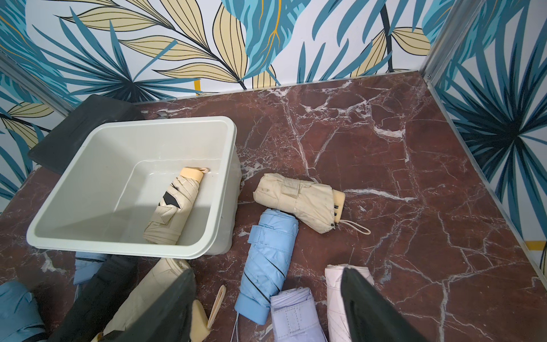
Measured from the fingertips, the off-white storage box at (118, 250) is 9.9 inches away.
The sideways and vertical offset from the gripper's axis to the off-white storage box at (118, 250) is 7.7 inches left and 4.3 inches down.
